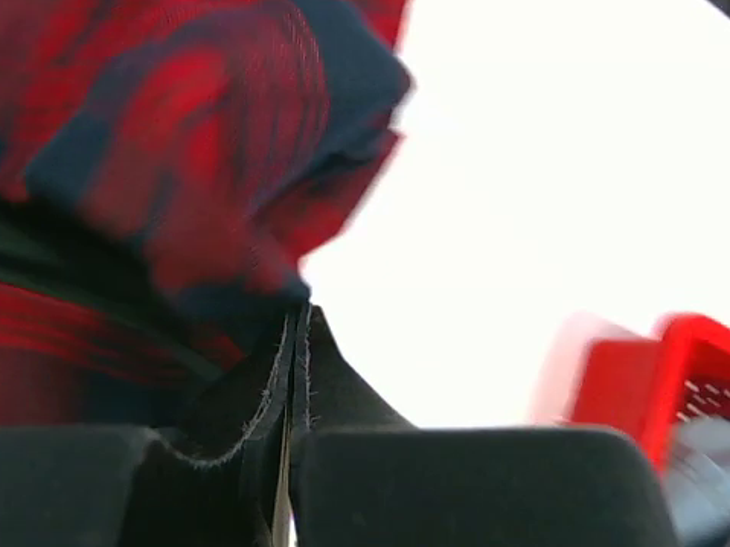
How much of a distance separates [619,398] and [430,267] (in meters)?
0.127

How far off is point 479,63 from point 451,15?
0.111ft

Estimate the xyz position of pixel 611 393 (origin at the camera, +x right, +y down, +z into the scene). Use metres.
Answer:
(0.140, 0.068, 0.359)

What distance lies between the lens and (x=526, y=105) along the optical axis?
0.394 meters

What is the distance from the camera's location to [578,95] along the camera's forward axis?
416mm

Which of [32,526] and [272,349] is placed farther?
[272,349]

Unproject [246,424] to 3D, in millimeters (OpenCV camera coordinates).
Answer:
(-16, 20, 81)

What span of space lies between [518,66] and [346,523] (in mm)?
403

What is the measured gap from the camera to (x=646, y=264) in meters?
0.428

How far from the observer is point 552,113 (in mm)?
404

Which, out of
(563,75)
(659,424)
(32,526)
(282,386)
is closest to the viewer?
(32,526)

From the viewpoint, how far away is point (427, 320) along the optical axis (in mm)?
347

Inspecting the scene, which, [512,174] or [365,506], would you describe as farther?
[512,174]

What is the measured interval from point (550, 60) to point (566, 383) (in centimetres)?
21.0

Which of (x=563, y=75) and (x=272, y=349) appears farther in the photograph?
(x=563, y=75)

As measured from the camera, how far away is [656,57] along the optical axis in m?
0.455

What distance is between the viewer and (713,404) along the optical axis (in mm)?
394

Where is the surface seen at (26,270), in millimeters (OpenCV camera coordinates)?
(-112, -1, 194)

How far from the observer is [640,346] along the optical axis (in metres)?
0.359

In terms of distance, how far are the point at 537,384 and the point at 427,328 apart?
8.2cm

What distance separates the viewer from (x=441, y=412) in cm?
34.6

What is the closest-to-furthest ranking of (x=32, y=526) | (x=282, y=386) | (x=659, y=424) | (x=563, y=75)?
(x=32, y=526) → (x=282, y=386) → (x=659, y=424) → (x=563, y=75)

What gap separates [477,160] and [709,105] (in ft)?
0.749
